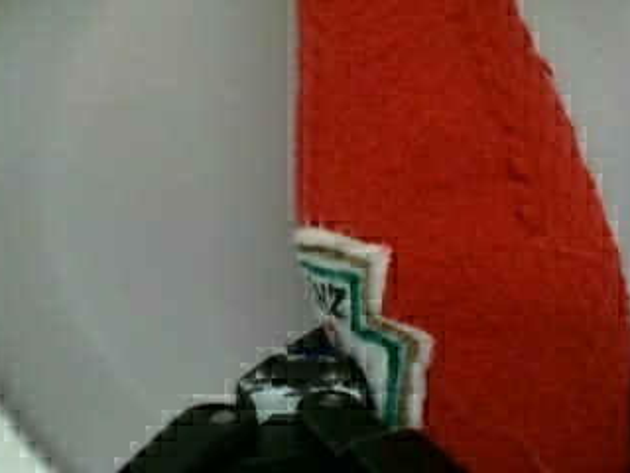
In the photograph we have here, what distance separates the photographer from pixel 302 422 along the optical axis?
105 mm

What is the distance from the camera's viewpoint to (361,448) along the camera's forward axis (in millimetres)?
86

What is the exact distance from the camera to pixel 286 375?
0.12m

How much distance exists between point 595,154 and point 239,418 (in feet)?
0.44

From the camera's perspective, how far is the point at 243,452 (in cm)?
9.9

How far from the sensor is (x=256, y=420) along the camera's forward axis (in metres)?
0.11

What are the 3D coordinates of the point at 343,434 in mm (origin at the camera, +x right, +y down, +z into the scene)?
(5, 32, 97)

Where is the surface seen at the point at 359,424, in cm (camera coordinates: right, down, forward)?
(0.7, 3.1, 10.1)

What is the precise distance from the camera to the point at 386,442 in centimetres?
8.8

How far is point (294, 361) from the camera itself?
0.13 m

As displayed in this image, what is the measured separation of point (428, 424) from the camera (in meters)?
0.13

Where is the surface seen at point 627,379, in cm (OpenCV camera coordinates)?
(6.7, 3.0, 12.8)

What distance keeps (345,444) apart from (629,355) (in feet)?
0.24

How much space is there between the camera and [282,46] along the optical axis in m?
0.17
